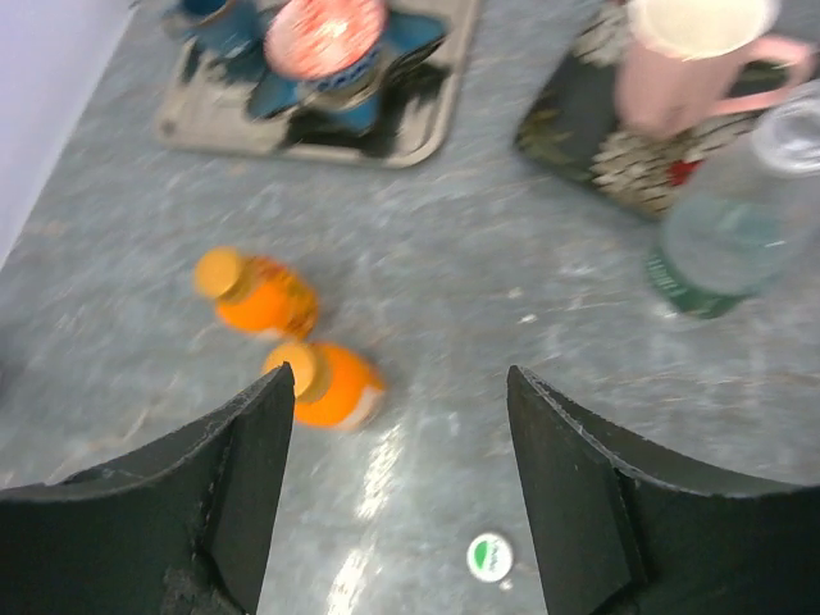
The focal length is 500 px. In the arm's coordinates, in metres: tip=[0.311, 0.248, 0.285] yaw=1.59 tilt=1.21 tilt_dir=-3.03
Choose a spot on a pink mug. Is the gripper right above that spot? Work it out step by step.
Pink mug: at (689, 48)
Where the gripper would land: (489, 444)
Gap right in the image ≈ 0.159 m
Gap up in the image ≈ 0.241 m
Image right, in the arm's axes = (cos(yaw), sin(yaw)) = (cos(1.59), sin(1.59)) = (-0.019, 1.000)
Image up, in the arm's axes = (-sin(yaw), cos(yaw)) = (-1.000, -0.019)
Move = gap right · image right + gap up · image up = 0.159 · (-0.019, 1.000) + 0.241 · (-1.000, -0.019) = (-0.244, 0.154) m
Target = tip + move = (0.311, 0.248) + (-0.244, 0.154) = (0.067, 0.402) m
Length of the move = √((-0.244)² + 0.154²) = 0.289 m
Lined up (within 0.02 m)? 0.289 ≥ 0.02, so no
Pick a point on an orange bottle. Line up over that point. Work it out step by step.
Orange bottle: at (337, 390)
Where the gripper would land: (489, 444)
Gap right in the image ≈ -0.094 m
Gap up in the image ≈ 0.033 m
Image right, in the arm's axes = (cos(yaw), sin(yaw)) = (cos(1.59), sin(1.59)) = (-0.019, 1.000)
Image up, in the arm's axes = (-sin(yaw), cos(yaw)) = (-1.000, -0.019)
Move = gap right · image right + gap up · image up = -0.094 · (-0.019, 1.000) + 0.033 · (-1.000, -0.019) = (-0.031, -0.095) m
Target = tip + move = (0.311, 0.248) + (-0.031, -0.095) = (0.280, 0.153) m
Length of the move = √((-0.031)² + (-0.095)²) = 0.100 m
Already lined up (within 0.02 m)? 0.100 ≥ 0.02, so no
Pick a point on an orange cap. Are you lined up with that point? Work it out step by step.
Orange cap: at (295, 352)
Where the gripper would land: (489, 444)
Gap right in the image ≈ -0.112 m
Gap up in the image ≈ 0.052 m
Image right, in the arm's axes = (cos(yaw), sin(yaw)) = (cos(1.59), sin(1.59)) = (-0.019, 1.000)
Image up, in the arm's axes = (-sin(yaw), cos(yaw)) = (-1.000, -0.019)
Move = gap right · image right + gap up · image up = -0.112 · (-0.019, 1.000) + 0.052 · (-1.000, -0.019) = (-0.050, -0.113) m
Target = tip + move = (0.311, 0.248) + (-0.050, -0.113) = (0.261, 0.135) m
Length of the move = √((-0.050)² + (-0.113)²) = 0.124 m
Lined up (within 0.02 m)? 0.124 ≥ 0.02, so no
